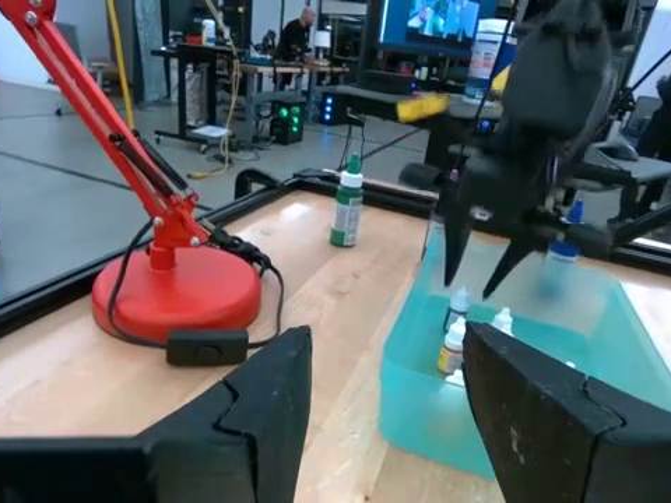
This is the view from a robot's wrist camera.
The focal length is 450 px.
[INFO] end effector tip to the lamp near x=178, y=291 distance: 12.9 in
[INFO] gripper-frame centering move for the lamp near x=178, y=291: left 6.1 in / down 4.3 in
